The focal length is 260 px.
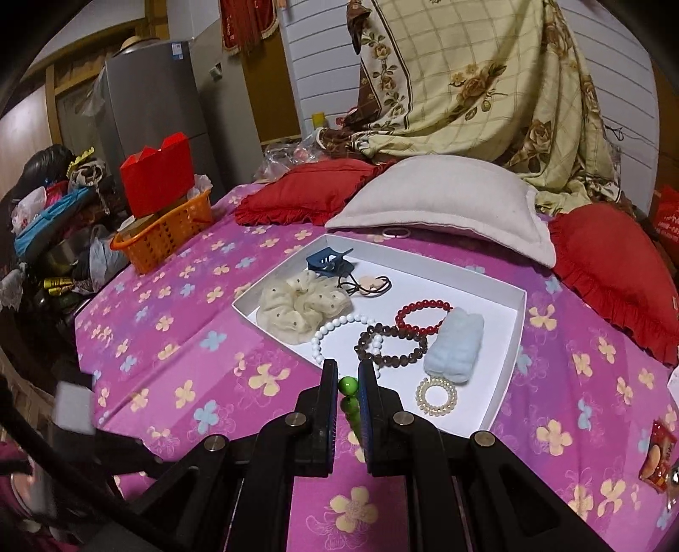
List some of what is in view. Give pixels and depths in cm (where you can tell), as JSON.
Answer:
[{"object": "pearl coil hair tie", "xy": [436, 395]}, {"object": "pale blue fluffy scrunchie", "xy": [454, 345], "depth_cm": 23.0}, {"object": "red bead bracelet", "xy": [422, 318]}, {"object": "white pillow", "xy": [445, 204], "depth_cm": 38.8}, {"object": "blue hair clip", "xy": [328, 261], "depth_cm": 39.6}, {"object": "shallow white tray", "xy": [519, 322], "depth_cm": 25.2}]

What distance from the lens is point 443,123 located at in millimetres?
717

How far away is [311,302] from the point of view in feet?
1.007

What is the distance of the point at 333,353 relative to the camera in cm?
29.2

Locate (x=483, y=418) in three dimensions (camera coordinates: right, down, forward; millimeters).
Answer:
(133, 109, 201)

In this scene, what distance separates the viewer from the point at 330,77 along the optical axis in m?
0.894

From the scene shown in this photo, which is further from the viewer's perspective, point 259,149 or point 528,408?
point 259,149

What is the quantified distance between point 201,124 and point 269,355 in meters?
1.523

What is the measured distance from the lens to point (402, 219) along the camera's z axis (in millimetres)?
426

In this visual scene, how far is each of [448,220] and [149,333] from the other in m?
0.549

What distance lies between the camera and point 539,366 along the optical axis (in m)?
0.225

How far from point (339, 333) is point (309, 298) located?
56 mm

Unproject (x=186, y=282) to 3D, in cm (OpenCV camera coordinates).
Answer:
(-32.6, -4.1, 47.7)

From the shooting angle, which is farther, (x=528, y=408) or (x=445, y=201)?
(x=445, y=201)

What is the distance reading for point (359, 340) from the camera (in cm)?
28.5

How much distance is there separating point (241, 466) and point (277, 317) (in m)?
0.261

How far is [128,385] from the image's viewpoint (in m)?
0.284

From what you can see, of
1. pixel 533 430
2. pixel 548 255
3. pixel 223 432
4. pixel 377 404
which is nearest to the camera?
pixel 377 404
